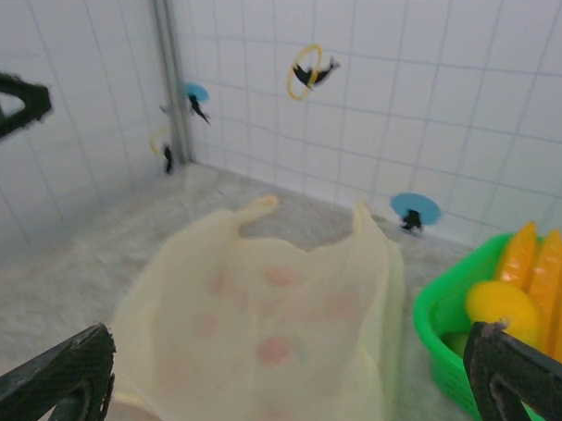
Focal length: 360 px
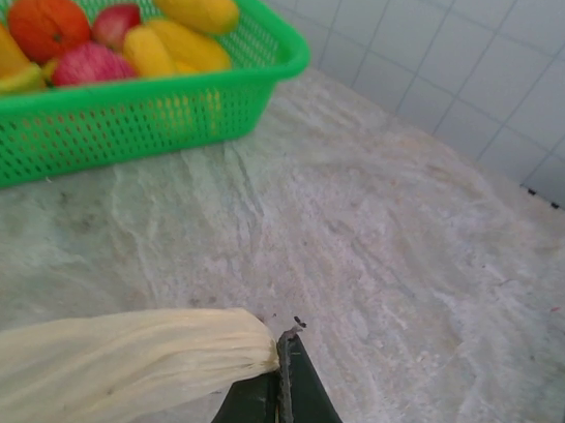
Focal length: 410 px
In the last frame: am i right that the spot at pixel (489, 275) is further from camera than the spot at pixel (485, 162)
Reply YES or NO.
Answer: NO
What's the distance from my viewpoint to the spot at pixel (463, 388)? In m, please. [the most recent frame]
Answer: 0.288 metres
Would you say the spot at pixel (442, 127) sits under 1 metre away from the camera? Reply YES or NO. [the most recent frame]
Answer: YES
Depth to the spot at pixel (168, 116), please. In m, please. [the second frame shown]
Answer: 0.331 metres
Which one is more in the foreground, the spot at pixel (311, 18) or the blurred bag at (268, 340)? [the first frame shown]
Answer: The blurred bag at (268, 340)
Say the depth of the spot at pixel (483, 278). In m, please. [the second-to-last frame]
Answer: 0.442 metres
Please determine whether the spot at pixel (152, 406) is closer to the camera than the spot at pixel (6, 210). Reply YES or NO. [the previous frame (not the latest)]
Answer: YES
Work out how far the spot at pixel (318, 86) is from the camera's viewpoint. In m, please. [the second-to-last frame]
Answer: 0.665 metres
